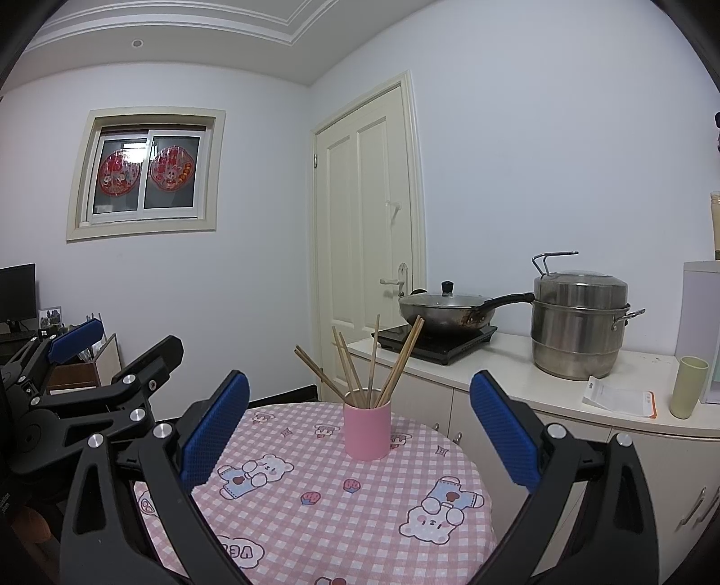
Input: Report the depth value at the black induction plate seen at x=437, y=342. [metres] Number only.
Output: 0.748
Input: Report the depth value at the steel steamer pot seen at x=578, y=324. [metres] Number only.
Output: 0.472
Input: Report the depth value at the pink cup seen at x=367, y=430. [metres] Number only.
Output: 0.410
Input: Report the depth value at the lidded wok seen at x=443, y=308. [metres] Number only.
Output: 0.736
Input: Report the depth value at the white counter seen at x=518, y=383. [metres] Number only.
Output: 0.526
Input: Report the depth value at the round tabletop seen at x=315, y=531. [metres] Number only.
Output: 0.256
